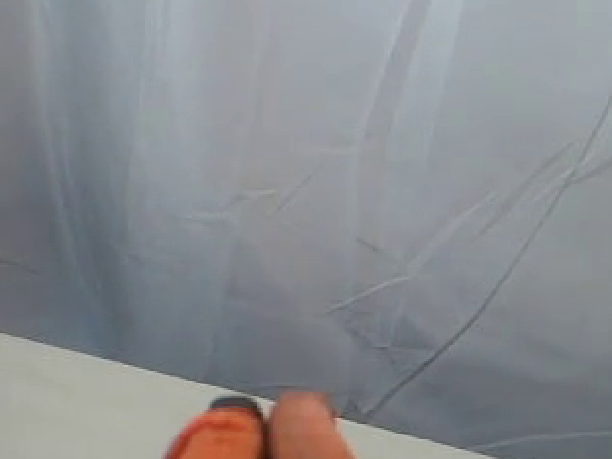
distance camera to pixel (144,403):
692 mm
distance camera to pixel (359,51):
763 mm
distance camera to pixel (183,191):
817 mm
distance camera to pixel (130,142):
805 mm
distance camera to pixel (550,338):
857 mm
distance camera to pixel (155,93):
788 mm
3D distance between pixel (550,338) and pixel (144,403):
369 mm
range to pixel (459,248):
827 mm
